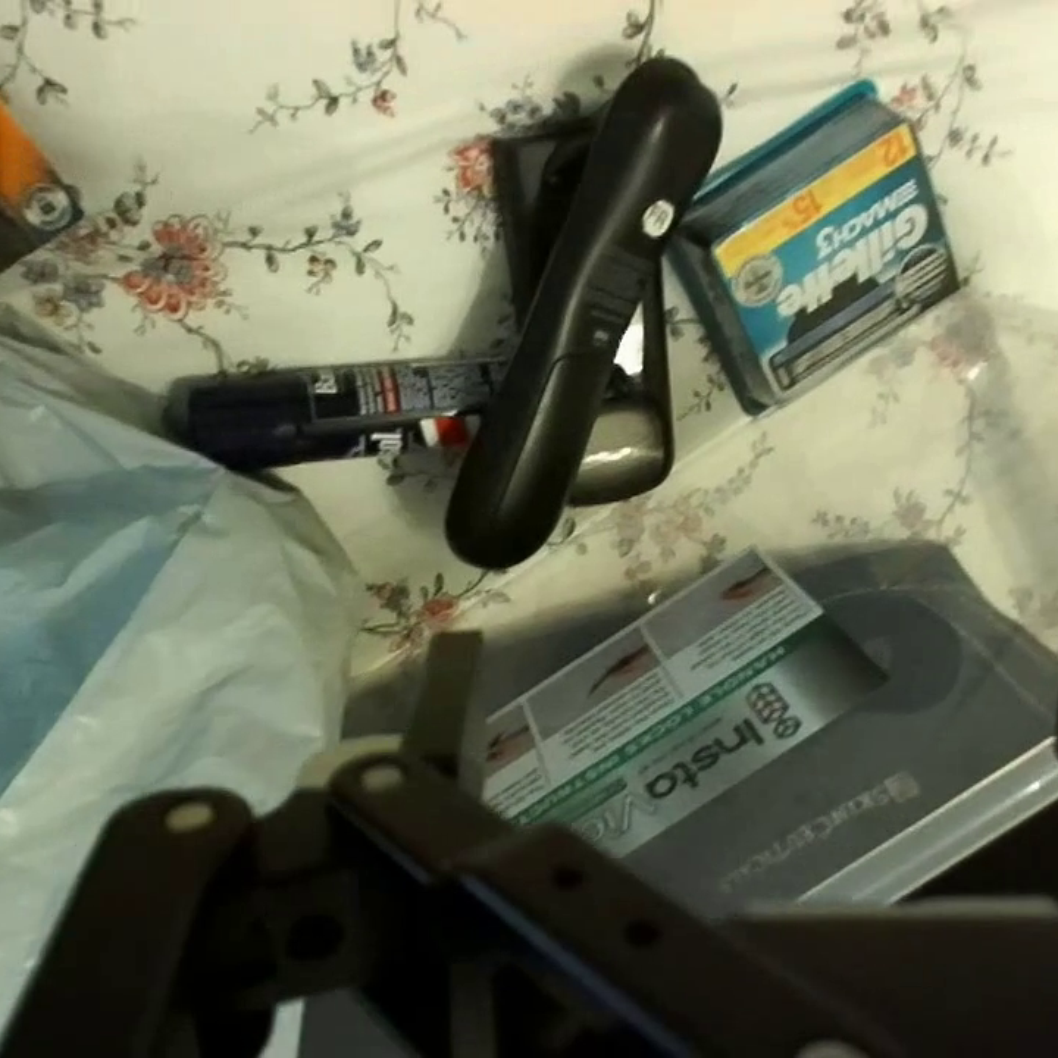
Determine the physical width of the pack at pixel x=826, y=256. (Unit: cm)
The real width of the pack at pixel x=826, y=256 is roughly 10.0 cm.
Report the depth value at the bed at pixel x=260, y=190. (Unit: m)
The bed at pixel x=260, y=190 sits 0.383 m from the camera.
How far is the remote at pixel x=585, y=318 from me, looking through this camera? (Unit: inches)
From the viewpoint of this photo, the remote at pixel x=585, y=318 is 15.3 in away.
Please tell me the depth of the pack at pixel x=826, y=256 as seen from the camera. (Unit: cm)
From the lens, the pack at pixel x=826, y=256 is about 41.3 cm away.
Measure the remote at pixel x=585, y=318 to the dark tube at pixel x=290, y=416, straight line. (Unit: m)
The real-world distance between the remote at pixel x=585, y=318 and the dark tube at pixel x=290, y=416 is approximately 0.116 m.
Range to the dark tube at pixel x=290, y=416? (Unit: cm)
The z-distance from the camera to the dark tube at pixel x=290, y=416 is 40.2 cm.
